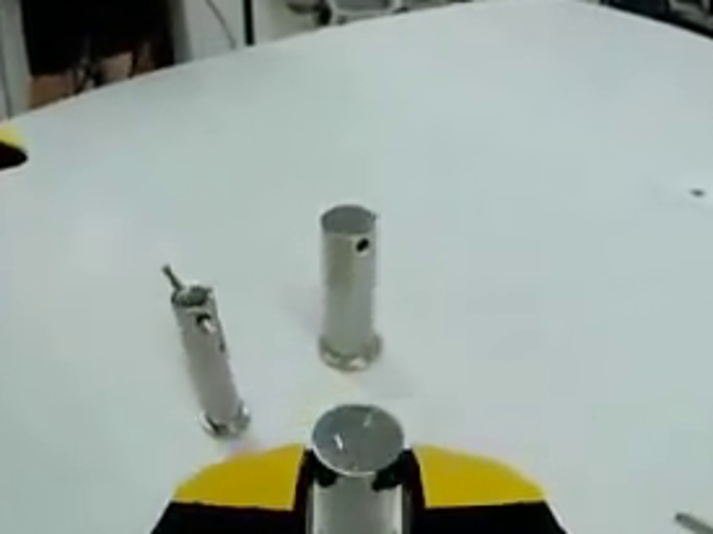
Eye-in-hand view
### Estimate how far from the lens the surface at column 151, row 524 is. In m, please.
0.161

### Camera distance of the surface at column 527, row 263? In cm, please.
27.3

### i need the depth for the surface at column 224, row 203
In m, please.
0.316

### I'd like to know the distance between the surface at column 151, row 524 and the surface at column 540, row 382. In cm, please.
15.5

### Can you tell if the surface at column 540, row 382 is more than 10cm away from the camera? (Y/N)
Y

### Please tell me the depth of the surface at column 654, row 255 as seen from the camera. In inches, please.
10.8

